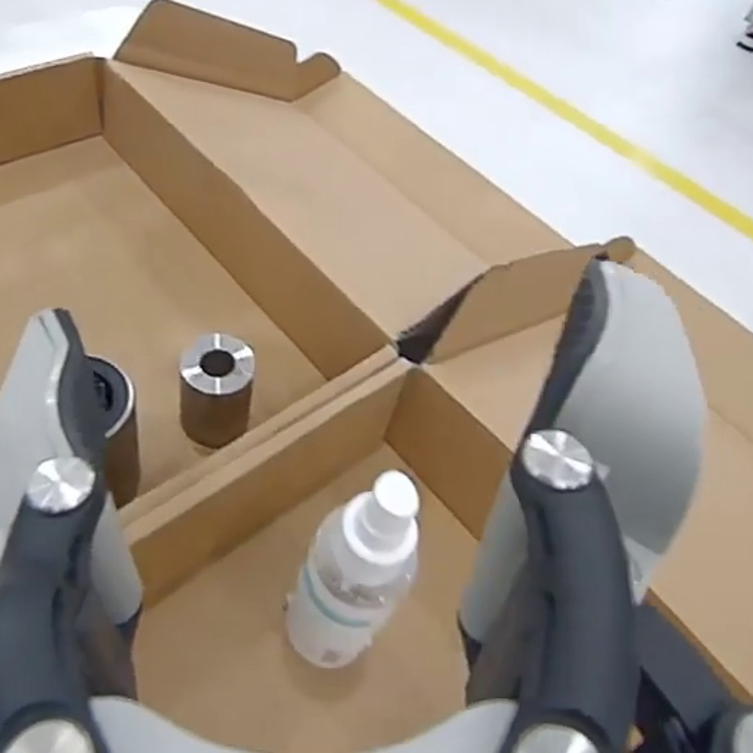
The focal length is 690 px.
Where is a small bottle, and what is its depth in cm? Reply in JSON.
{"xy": [354, 562], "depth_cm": 23.4}
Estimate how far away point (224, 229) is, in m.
0.44
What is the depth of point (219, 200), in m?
0.44
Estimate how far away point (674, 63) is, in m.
2.34
